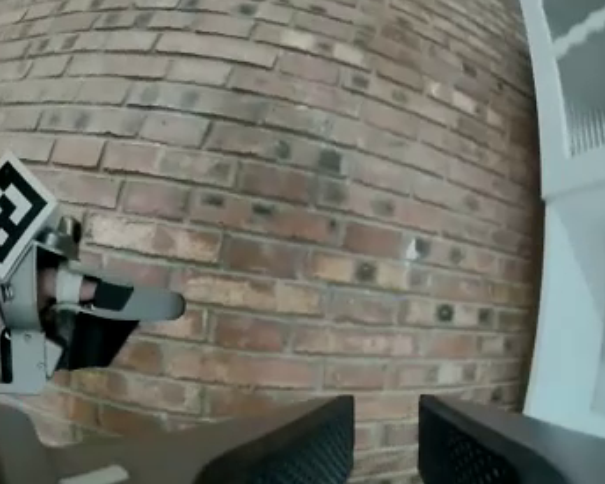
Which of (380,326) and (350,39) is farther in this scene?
(350,39)

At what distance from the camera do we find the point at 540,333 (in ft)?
1.004

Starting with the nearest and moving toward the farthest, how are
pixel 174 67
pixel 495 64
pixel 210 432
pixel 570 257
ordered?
1. pixel 210 432
2. pixel 570 257
3. pixel 174 67
4. pixel 495 64

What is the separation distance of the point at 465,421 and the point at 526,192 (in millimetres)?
665

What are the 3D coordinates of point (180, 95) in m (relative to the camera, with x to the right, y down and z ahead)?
(-0.221, -0.247, 0.443)

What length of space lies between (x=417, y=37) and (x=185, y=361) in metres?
0.792

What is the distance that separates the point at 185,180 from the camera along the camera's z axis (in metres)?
0.427

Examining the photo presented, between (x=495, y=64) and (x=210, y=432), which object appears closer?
(x=210, y=432)

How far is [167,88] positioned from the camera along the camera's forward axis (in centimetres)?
44.3

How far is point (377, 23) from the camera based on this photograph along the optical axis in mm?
497

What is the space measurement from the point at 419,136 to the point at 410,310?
34.0 centimetres

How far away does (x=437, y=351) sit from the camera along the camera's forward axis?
42.4 centimetres

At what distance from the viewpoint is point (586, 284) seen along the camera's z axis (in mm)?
319

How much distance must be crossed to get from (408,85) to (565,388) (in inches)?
27.47

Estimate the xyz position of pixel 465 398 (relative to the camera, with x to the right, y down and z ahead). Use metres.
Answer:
(0.314, 0.325, 0.415)

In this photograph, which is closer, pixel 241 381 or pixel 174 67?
pixel 241 381

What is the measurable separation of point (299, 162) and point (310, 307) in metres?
0.235

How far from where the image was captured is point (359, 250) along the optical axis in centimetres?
43.5

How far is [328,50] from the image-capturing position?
1.561ft

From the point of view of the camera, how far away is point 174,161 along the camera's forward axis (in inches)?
16.91

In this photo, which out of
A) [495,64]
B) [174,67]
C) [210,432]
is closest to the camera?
[210,432]

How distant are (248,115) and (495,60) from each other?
0.658 metres

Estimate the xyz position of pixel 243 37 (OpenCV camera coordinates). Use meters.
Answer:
(-0.134, -0.384, 0.465)
